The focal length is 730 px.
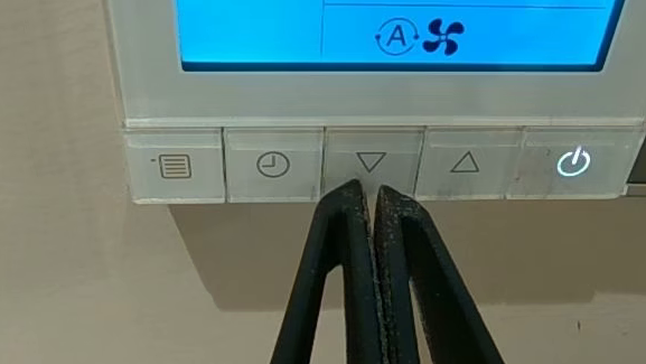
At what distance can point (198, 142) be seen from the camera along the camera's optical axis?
0.377ft

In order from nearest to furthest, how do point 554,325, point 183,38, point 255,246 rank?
point 183,38 < point 255,246 < point 554,325

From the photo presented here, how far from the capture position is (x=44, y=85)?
0.414 feet

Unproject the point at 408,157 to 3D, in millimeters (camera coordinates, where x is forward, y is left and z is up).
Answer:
(119, -14, 4)

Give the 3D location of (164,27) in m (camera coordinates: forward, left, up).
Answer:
(0.104, 0.022, 0.022)

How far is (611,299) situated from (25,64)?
0.443ft

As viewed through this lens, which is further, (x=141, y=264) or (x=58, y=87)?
(x=141, y=264)

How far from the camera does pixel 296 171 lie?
119mm

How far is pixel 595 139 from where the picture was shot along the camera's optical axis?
0.391 feet

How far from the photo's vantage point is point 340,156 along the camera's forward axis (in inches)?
4.66

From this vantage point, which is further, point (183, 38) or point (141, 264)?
point (141, 264)

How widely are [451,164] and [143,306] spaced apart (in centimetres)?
7.9

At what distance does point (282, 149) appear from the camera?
0.117 meters

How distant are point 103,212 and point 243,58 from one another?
0.054 metres

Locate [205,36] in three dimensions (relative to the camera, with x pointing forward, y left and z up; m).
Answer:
(0.105, 0.017, 0.021)

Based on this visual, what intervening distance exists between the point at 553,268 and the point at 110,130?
0.323ft

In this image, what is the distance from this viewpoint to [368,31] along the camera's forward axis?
10.7cm

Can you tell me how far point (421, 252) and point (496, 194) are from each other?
0.021 meters

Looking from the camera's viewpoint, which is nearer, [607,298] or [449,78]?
[449,78]

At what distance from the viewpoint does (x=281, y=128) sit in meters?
0.115

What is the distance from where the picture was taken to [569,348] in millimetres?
179

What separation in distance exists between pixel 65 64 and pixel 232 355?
0.266 ft

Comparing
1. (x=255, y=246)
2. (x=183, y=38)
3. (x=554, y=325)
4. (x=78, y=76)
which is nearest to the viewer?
(x=183, y=38)
